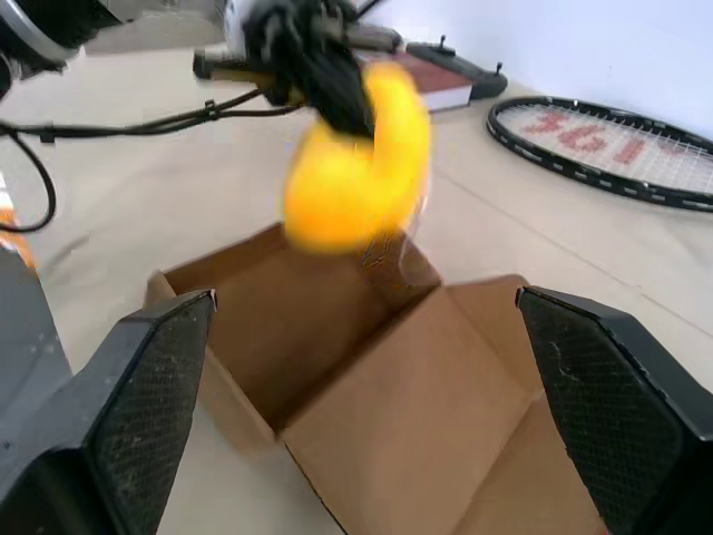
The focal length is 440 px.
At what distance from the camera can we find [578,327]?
0.251 ft

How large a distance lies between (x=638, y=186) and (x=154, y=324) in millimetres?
518

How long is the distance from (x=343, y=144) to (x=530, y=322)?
123 mm

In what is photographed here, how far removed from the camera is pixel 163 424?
7.2 cm

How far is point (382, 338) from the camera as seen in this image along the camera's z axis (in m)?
0.228

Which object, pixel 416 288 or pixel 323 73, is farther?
pixel 416 288

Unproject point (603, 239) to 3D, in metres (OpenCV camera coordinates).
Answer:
(0.229, -0.022, 0.393)

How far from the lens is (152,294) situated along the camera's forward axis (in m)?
0.232

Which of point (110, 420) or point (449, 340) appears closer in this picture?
point (110, 420)

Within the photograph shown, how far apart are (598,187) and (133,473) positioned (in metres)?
0.523

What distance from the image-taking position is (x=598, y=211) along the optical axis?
42.9cm

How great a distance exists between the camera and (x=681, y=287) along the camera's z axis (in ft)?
1.139

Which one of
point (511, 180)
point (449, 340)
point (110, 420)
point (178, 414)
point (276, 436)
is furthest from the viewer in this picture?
point (511, 180)

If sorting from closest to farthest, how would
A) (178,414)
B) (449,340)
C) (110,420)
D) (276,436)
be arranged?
(110,420), (178,414), (276,436), (449,340)

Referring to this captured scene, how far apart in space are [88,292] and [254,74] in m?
0.195

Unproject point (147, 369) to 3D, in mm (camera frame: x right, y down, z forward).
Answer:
(-30, 16, 67)

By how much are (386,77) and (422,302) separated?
0.122m

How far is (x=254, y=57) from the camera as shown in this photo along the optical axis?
20.5 centimetres

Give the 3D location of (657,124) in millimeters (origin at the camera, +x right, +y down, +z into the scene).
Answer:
(423, -190, 595)

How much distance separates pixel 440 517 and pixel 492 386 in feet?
0.260

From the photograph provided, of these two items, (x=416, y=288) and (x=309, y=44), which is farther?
(x=416, y=288)

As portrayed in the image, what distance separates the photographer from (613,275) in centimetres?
35.4

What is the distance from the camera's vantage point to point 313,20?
0.648 ft
